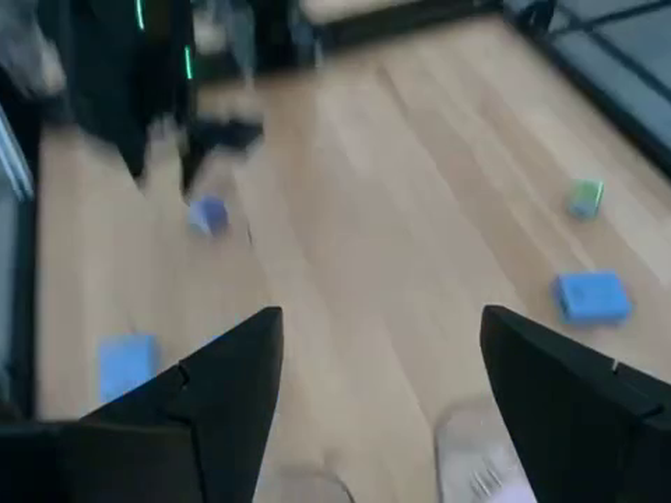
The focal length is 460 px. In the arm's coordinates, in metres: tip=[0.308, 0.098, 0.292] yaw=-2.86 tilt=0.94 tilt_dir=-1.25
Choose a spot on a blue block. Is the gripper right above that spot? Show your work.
Blue block: at (590, 295)
Spot straight below the gripper: (380, 479)
Gap right in the picture ≈ 0.203 m
Gap up in the picture ≈ 0.152 m
Picture right, in the arm's axes = (cos(yaw), sin(yaw)) = (cos(-2.86), sin(-2.86)) = (-0.961, -0.278)
Picture up, in the arm's axes = (-sin(yaw), cos(yaw)) = (0.278, -0.961)
Move = gap right * picture right + gap up * picture up = 0.203 * (-0.961, -0.278) + 0.152 * (0.278, -0.961) = (-0.153, -0.203) m
New position = tip + move = (0.308, 0.098) + (-0.153, -0.203) = (0.155, -0.105) m
Distance to move = sqrt((-0.153)^2 + (-0.203)^2) = 0.254 m
Lined up (within 0.02 m)? 0.254 >= 0.02, so no
